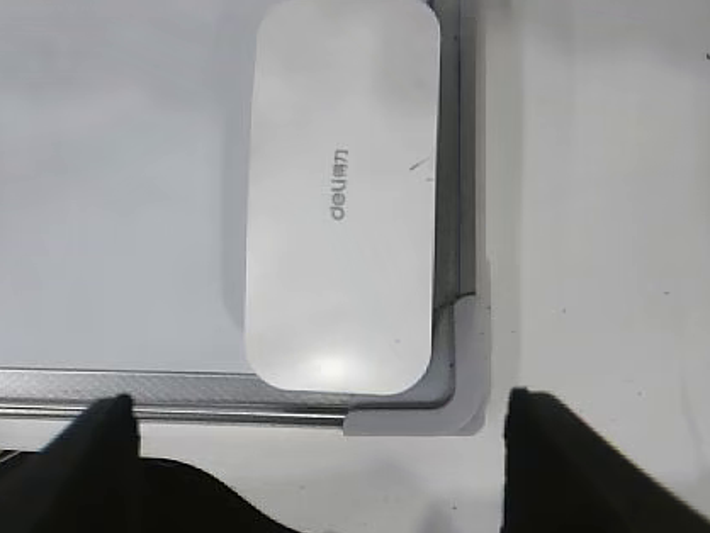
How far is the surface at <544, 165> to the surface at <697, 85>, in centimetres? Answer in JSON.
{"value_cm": 5.8}

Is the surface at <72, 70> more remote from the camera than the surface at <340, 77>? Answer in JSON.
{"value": true}

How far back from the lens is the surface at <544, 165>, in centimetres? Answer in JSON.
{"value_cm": 30.1}

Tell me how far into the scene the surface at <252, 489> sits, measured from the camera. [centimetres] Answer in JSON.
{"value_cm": 30.4}

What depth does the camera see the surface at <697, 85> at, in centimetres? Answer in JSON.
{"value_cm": 29.7}

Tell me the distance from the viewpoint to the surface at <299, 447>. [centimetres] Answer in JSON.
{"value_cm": 30.3}

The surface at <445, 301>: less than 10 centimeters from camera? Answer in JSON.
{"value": false}

